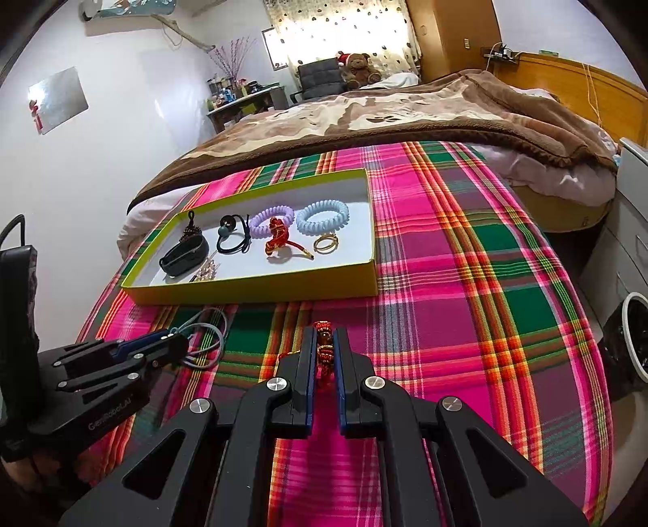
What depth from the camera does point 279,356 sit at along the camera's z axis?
160mm

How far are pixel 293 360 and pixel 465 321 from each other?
0.382ft

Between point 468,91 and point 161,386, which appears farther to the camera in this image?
point 468,91

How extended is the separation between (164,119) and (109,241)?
111.7 cm

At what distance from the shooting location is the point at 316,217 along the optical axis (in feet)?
0.864

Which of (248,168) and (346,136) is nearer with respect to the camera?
(346,136)

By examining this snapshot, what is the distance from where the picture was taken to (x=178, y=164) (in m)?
0.775

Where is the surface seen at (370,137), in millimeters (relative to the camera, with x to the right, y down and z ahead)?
(107, -298, 489)

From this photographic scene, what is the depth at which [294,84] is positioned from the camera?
2.087 meters

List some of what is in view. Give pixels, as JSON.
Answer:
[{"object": "hair tie", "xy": [207, 337]}, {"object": "bracelet", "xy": [324, 343]}]

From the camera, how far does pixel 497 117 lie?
661 millimetres

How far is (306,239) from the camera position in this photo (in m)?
0.239

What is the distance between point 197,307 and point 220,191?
0.289 meters

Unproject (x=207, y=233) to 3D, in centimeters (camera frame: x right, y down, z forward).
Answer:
(-15.4, -5.2, 30.7)

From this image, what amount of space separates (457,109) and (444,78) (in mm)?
825

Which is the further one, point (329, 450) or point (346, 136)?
point (346, 136)

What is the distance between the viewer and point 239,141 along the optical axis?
2.888 feet

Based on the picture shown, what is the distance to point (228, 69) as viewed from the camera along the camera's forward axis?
6.242 ft
